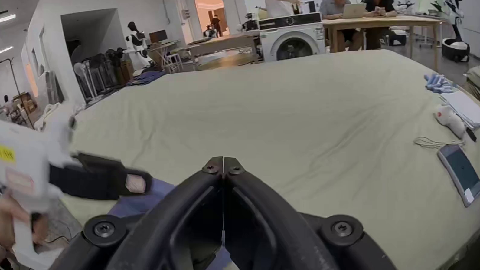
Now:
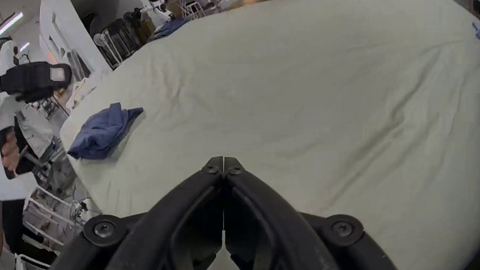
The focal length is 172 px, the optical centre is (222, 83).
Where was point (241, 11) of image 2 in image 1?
[217, 72]
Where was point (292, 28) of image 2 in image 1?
[250, 95]
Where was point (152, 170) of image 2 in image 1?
hidden
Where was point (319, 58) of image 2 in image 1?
[263, 121]
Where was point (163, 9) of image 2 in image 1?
[145, 54]
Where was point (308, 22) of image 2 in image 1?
[264, 90]
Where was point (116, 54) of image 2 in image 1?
[92, 87]
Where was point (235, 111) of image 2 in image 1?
[192, 156]
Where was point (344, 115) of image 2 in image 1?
[270, 163]
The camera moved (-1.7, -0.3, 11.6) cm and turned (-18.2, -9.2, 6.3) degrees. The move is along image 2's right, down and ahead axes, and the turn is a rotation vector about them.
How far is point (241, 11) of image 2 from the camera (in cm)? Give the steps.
In image 1: (217, 72)
Lens distortion: small
With the camera's turn undone = (217, 72) rotated by (18.2, 9.2, -6.3) degrees = (241, 13)
Parallax in y = 13 − 11 = 2 px, too small to triangulate
Depth ≈ 89.6 cm
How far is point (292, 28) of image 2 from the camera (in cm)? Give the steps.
In image 1: (250, 95)
Lens distortion: too large to triangulate
Depth ≈ 48.3 cm
